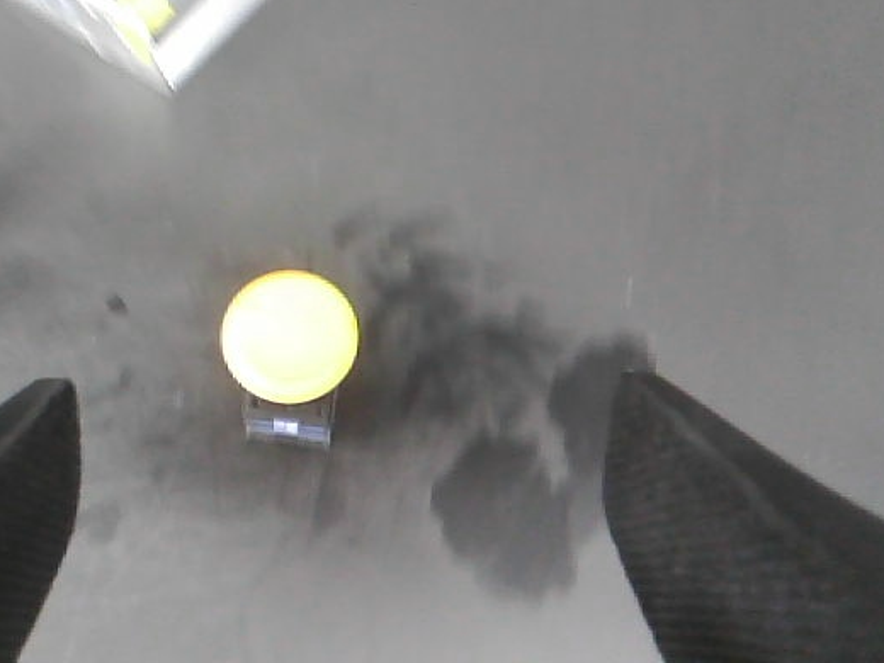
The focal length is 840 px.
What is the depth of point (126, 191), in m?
0.343
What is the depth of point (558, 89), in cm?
36.7
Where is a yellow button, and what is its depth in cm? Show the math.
Position in the image: (289, 332)
Opposite edges: (221, 337), (357, 337)
Size in the image = 357 − 221 = 136 px
True size ≈ 3.9 cm
Depth = focal length × true size / size in the image = 840 × 3.9 / 136 = 24.1 cm
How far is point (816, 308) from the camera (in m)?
0.326
